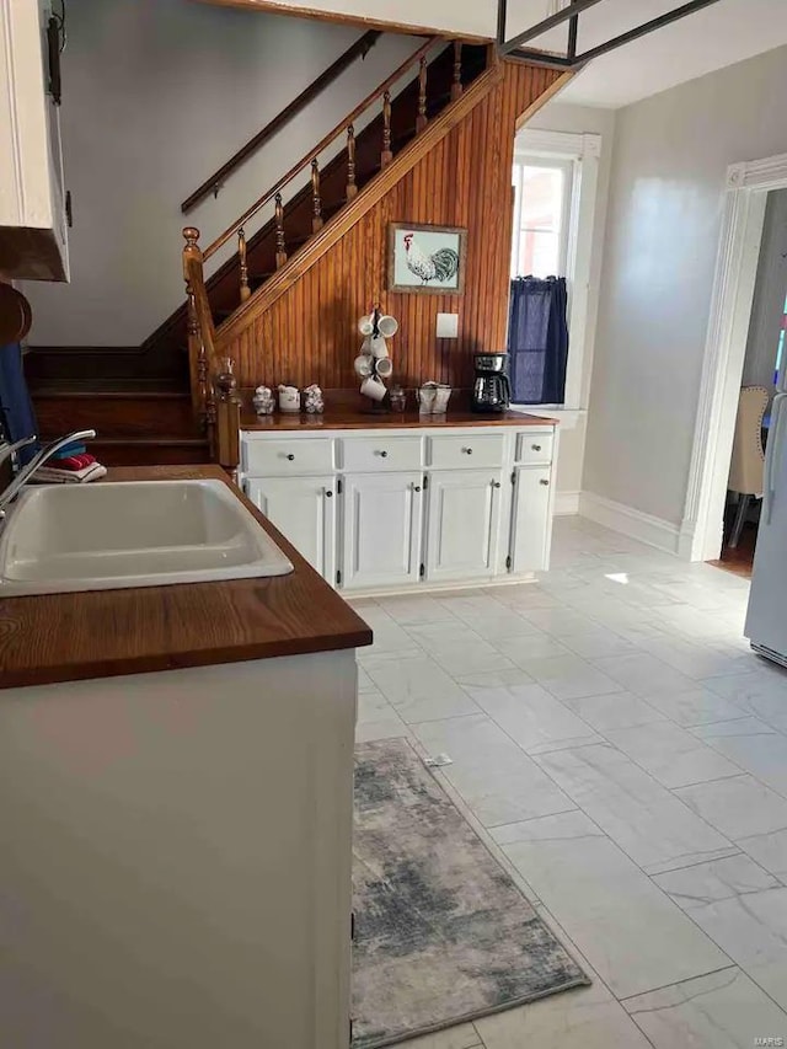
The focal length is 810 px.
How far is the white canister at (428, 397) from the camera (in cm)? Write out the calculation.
Edge pixels: (428, 381), (424, 416)
Actual size ≈ 18.6 cm
Size in pixels = √((428 − 424)² + (416 − 381)²) = 35 px
Depth = focal length × actual size / size in pixels = 810 × 18.6 / 35 = 430.5 cm
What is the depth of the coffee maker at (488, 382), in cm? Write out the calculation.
Edge pixels: (491, 352), (491, 412)
Actual size ≈ 32.7 cm
Size in pixels = 412 − 352 = 60 px
Depth = focal length × actual size / size in pixels = 810 × 32.7 / 60 = 441.5 cm
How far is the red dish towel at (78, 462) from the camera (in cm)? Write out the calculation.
Edge pixels: (58, 467), (96, 460)
Actual size ≈ 10.3 cm
Size in pixels = √((96 − 58)² + (467 − 460)²) = 39 px
Depth = focal length × actual size / size in pixels = 810 × 10.3 / 39 = 213.9 cm
